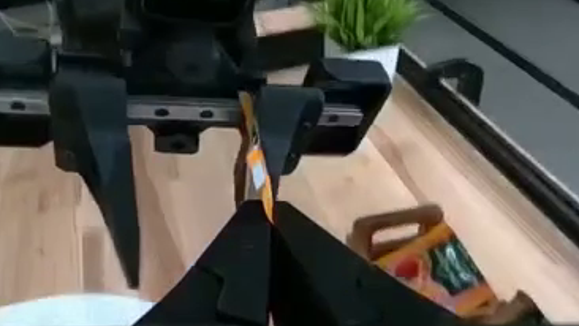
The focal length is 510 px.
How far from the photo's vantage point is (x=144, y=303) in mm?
400

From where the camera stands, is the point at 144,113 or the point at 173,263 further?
the point at 173,263

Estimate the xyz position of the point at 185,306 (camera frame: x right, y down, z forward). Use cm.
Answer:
(-1.3, 1.7, 6.2)

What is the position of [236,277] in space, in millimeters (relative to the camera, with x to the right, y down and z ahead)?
(-7, 16, 70)

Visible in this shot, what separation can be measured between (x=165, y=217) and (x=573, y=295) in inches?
13.35

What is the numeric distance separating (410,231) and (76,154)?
0.290m

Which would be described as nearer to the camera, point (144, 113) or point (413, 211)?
point (144, 113)

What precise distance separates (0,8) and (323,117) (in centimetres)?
79.7

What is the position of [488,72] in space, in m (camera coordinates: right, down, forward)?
(0.815, -0.382, 2.224)

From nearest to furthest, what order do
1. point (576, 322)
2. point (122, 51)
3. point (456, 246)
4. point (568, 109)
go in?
point (122, 51) < point (456, 246) < point (576, 322) < point (568, 109)

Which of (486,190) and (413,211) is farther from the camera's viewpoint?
(486,190)

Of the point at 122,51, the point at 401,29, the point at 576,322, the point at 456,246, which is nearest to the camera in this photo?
the point at 122,51

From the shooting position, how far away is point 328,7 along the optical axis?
0.566 meters

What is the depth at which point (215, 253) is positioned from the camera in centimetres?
7.8

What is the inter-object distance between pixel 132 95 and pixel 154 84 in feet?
0.037

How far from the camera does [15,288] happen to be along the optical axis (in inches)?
16.03

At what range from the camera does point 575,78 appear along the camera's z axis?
7.160 feet

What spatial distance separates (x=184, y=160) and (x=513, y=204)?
32.0 cm

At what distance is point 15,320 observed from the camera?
383 mm

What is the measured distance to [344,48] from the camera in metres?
0.581

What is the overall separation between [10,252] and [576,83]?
2232 millimetres

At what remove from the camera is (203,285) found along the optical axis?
68 millimetres

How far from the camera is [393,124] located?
0.593 m
